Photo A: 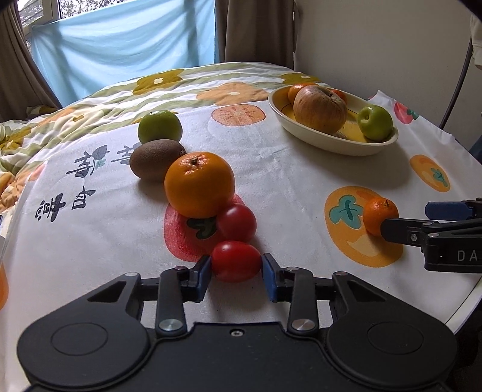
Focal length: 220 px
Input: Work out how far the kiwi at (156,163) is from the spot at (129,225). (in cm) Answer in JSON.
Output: {"value_cm": 7}
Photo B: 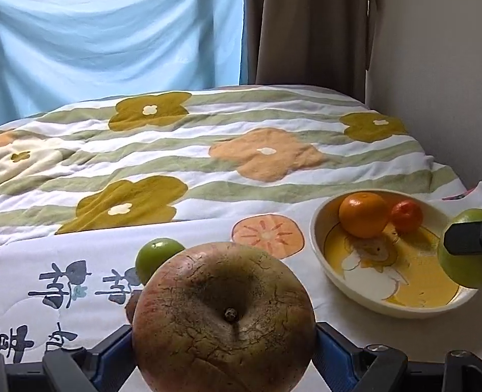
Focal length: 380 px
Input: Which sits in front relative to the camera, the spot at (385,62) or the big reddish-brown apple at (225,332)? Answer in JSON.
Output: {"value": "big reddish-brown apple at (225,332)"}
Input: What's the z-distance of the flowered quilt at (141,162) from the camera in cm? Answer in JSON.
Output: {"value_cm": 96}
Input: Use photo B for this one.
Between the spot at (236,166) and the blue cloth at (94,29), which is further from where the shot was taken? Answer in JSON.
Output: {"value": "blue cloth at (94,29)"}
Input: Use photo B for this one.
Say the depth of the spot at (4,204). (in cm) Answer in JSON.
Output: {"value_cm": 83}
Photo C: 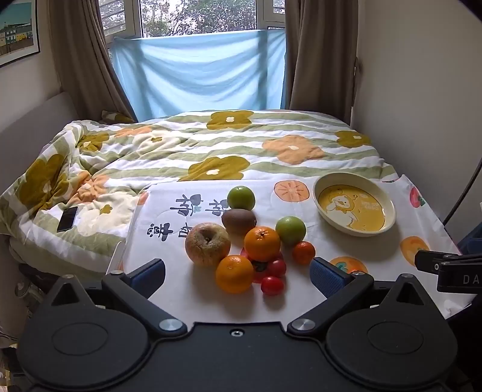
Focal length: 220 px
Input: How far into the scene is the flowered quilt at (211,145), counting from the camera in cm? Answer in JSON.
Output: {"value_cm": 108}
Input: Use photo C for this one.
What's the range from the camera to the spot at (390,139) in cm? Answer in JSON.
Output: {"value_cm": 106}
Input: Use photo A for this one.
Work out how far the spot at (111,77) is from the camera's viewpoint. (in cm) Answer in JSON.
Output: {"value_cm": 118}
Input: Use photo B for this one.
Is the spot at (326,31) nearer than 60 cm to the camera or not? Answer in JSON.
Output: {"value": false}
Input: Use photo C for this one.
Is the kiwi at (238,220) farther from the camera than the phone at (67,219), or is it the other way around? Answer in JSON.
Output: {"value": "phone"}
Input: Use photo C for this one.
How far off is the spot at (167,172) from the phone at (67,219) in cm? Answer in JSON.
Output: {"value_cm": 48}
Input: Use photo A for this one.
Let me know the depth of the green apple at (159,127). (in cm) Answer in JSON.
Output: {"value_cm": 24}
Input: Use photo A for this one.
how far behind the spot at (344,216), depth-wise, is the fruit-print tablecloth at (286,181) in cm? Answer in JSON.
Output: {"value_cm": 3}
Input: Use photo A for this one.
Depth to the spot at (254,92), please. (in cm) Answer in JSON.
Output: {"value_cm": 84}
